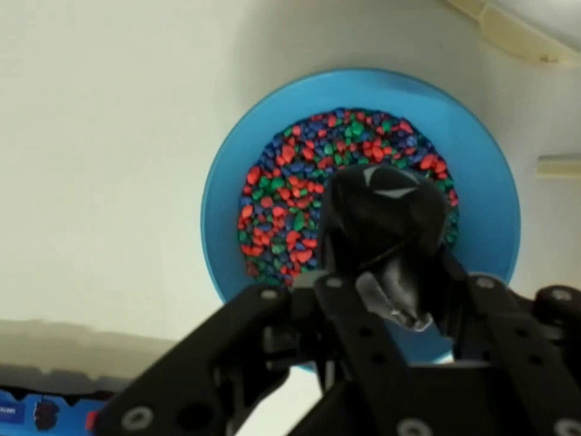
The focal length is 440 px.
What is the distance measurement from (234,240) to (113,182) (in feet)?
0.380

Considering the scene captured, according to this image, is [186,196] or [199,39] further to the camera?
[186,196]

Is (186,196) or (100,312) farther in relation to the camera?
(100,312)

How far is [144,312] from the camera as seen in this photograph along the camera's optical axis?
0.351m

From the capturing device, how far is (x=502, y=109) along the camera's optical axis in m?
0.280

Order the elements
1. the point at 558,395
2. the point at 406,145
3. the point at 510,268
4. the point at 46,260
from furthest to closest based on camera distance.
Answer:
1. the point at 46,260
2. the point at 406,145
3. the point at 510,268
4. the point at 558,395

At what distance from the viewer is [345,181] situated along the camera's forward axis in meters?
0.160

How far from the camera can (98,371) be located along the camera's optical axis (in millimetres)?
370

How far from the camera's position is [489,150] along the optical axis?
23.2 centimetres

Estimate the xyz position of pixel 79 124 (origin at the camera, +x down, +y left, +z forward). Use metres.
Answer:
(-0.068, 0.153, 0.327)

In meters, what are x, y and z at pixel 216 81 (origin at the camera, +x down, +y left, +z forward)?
(-0.093, 0.051, 0.305)

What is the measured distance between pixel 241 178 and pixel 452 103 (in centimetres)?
12.8

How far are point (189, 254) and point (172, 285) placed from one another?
3.0 centimetres

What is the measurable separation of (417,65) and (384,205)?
171 millimetres

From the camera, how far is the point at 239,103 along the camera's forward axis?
306 mm

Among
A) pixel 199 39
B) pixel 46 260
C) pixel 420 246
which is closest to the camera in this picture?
pixel 420 246

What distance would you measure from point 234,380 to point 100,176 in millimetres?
275

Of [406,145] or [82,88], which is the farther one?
[82,88]

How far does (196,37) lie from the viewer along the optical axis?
301 mm

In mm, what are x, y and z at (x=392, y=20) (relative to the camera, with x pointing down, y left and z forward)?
(-125, -64, 280)

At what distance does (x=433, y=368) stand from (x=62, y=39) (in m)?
0.331

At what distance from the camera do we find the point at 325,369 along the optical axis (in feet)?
0.374

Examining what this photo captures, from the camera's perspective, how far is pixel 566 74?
271 mm
